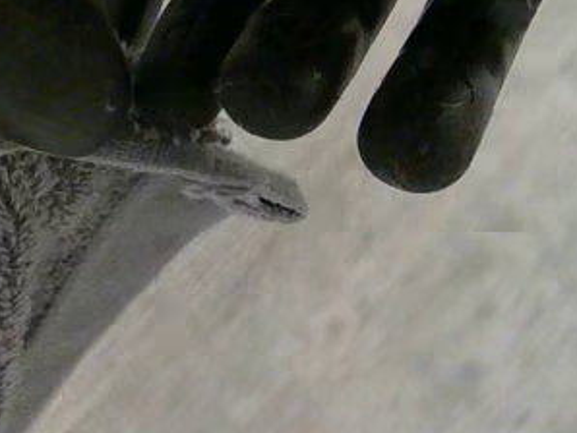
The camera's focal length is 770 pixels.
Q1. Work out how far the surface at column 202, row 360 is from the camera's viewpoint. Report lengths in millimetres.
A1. Estimated at 644 mm.

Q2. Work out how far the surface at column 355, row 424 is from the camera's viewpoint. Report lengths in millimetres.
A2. Estimated at 607 mm.

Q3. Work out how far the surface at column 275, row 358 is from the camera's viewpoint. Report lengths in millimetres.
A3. Estimated at 631 mm.

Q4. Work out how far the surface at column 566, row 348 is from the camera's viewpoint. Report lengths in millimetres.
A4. Estimated at 586 mm.

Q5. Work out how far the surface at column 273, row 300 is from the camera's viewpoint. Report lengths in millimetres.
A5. Estimated at 640 mm.

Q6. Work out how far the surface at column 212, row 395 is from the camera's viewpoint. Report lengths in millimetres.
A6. Estimated at 636 mm.

